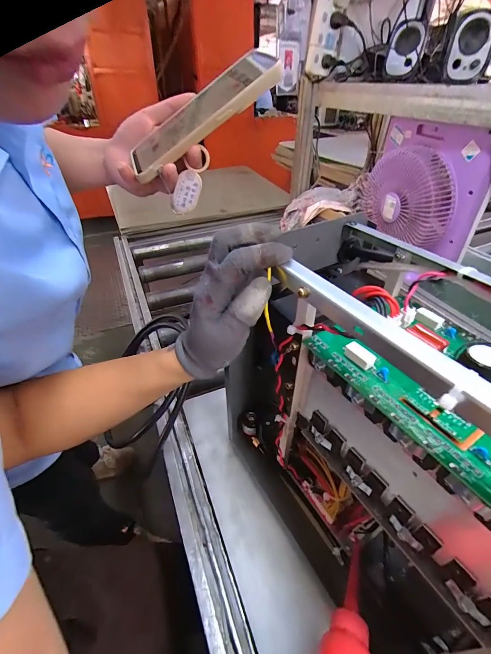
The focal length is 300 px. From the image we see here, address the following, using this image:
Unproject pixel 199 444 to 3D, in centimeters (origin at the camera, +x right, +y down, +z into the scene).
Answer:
(-6.8, 17.3, 44.2)

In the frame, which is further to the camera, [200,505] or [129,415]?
[200,505]

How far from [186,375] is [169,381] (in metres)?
0.02

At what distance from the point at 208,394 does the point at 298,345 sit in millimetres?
290

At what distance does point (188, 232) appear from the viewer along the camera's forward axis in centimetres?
111.3

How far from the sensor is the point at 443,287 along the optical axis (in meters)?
0.77

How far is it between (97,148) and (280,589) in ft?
1.70

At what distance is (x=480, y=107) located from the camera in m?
0.56

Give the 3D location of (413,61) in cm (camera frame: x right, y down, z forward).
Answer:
(41.6, -66.0, 74.9)

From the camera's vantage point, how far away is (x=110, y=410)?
313 millimetres

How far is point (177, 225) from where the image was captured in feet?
3.55

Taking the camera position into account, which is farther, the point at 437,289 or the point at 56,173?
the point at 437,289

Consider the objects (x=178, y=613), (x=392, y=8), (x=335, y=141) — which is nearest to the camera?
(x=178, y=613)

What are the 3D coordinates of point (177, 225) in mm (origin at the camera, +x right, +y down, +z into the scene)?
(-243, -363, 1078)

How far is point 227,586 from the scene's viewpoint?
32.3 centimetres

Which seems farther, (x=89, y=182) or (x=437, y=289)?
(x=437, y=289)

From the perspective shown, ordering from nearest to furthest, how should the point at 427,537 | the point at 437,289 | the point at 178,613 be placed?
1. the point at 427,537
2. the point at 178,613
3. the point at 437,289

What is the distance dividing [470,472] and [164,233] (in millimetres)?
1105

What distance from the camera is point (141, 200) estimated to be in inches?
39.08

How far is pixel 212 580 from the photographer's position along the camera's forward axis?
33.0 cm

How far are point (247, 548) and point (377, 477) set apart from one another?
0.20m

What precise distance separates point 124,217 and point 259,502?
1030mm

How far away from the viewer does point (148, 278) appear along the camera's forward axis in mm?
915
